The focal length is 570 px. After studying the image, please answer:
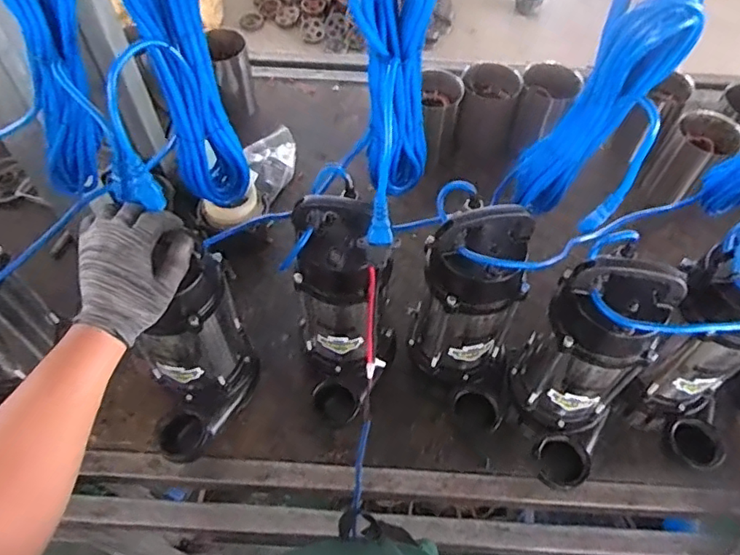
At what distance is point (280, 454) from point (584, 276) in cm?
52.7

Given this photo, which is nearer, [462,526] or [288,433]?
[462,526]

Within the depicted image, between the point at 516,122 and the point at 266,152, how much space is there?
0.528 metres

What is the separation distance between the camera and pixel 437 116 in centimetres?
112.7

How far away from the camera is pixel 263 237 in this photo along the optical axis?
3.419 feet

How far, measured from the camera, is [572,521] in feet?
2.740

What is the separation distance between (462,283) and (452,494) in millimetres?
352

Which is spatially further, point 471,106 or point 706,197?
point 471,106

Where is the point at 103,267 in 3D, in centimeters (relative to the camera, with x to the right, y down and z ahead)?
(-27.6, -1.0, 58.6)

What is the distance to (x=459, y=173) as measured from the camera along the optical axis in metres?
1.244

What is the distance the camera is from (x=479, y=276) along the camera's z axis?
0.662 m

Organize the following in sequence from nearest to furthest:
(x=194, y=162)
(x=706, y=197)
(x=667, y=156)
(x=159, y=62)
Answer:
(x=159, y=62) → (x=194, y=162) → (x=706, y=197) → (x=667, y=156)

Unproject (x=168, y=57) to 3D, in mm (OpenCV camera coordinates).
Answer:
(-201, -220, 566)

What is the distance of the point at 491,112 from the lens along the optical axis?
3.872ft

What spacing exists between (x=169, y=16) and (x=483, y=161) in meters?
0.815

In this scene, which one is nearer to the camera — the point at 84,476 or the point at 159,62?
the point at 159,62

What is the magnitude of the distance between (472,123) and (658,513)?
79.3 cm

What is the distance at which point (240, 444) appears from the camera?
91.2 cm

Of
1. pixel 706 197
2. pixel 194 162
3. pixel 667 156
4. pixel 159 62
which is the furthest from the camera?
pixel 667 156

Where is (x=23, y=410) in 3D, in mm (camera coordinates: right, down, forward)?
(-313, 120, 512)

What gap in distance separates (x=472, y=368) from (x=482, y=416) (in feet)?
0.328

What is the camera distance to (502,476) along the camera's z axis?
856 millimetres

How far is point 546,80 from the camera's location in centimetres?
114.6
